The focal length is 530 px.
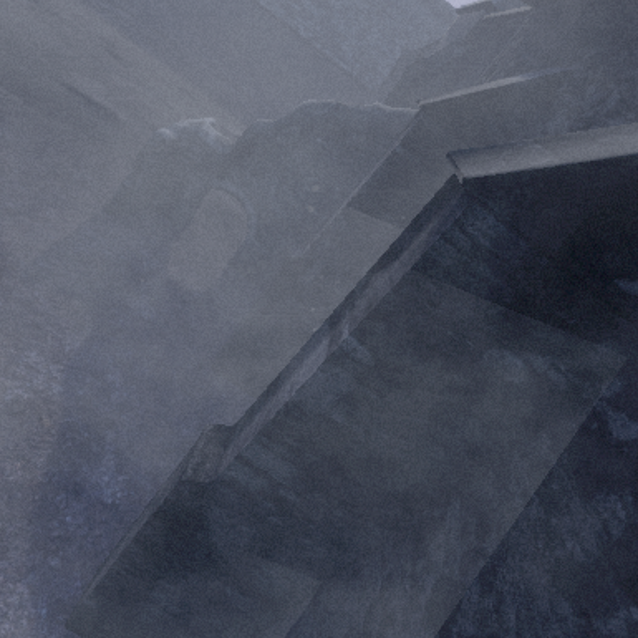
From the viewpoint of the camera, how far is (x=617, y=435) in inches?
95.7

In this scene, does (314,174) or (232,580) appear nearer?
(232,580)

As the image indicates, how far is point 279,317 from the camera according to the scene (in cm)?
769

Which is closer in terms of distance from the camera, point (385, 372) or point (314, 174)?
point (385, 372)

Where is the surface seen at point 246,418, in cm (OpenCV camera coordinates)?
(-53, 71, 372)

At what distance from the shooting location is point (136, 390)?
6.92m

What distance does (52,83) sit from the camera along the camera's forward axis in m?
12.3

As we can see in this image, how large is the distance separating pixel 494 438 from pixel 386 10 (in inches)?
1401

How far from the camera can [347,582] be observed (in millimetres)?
3461

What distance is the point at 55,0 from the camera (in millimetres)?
17198

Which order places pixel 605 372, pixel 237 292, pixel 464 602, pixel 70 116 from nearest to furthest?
pixel 464 602 < pixel 605 372 < pixel 237 292 < pixel 70 116

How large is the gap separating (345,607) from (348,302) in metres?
1.90

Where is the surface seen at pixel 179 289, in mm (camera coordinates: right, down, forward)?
(-2529, -526, 9332)

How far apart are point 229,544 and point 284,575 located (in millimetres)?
460

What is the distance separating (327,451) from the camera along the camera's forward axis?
10.4 ft

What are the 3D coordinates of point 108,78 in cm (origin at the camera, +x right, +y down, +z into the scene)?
(-611, -691, 1491)

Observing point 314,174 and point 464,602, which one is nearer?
point 464,602

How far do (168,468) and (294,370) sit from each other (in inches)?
147

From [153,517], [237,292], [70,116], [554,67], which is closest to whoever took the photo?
[153,517]

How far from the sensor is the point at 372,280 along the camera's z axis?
3.05 meters

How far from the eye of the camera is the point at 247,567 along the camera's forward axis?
3742 mm

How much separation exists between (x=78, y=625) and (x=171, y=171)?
27.2 feet

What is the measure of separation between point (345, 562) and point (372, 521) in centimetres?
46
